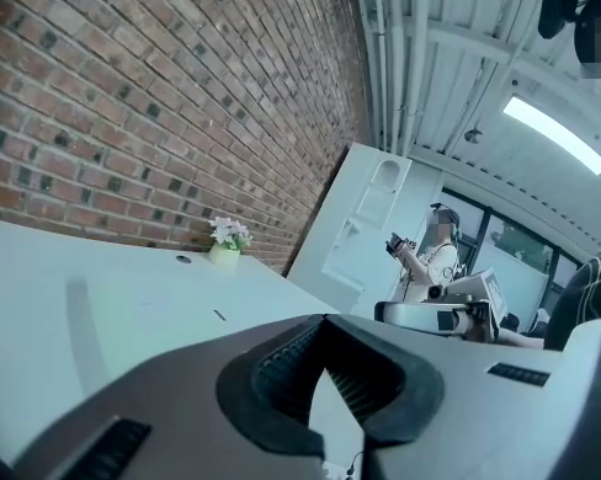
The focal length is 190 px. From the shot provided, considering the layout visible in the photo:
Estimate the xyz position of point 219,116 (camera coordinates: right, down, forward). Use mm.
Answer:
(-302, -433, 567)

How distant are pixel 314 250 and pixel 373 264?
3.732 feet

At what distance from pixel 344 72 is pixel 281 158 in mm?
798

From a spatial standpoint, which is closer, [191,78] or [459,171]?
[191,78]

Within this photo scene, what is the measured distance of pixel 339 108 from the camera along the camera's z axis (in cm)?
114.7

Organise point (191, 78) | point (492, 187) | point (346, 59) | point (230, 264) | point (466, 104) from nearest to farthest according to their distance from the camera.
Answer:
point (191, 78) < point (230, 264) < point (346, 59) < point (466, 104) < point (492, 187)

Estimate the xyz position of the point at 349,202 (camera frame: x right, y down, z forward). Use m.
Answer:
(0.389, -0.302, 1.433)

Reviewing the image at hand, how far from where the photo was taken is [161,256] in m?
0.567

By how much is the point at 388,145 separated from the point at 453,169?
109.0 cm

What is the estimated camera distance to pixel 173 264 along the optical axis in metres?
0.569

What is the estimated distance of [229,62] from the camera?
464mm

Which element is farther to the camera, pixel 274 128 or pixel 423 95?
pixel 423 95

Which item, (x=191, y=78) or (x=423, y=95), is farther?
(x=423, y=95)

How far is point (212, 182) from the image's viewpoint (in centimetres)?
69.5

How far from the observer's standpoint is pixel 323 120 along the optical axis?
106.6 centimetres

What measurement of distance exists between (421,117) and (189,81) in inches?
98.66

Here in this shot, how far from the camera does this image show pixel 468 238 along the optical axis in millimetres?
2216

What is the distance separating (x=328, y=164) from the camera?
1.423 metres

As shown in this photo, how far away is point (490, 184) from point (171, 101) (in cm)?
349.6

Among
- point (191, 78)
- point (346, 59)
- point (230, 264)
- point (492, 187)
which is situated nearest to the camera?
point (191, 78)

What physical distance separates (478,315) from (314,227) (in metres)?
1.400

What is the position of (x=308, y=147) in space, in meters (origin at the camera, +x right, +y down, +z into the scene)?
(0.040, -0.591, 1.093)

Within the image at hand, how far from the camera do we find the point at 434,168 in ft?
7.294
